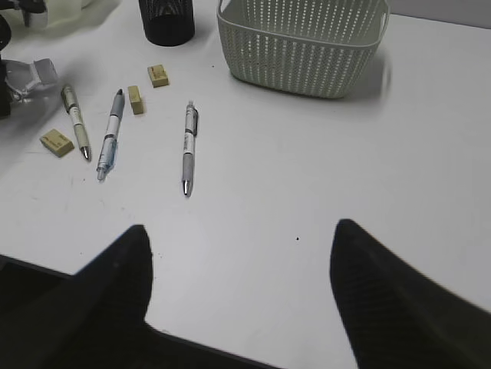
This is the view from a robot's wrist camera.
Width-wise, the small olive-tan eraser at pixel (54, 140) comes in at 2 centimeters.
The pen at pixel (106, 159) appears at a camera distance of 43 centimeters.
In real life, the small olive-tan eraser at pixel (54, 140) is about 3 centimeters long.
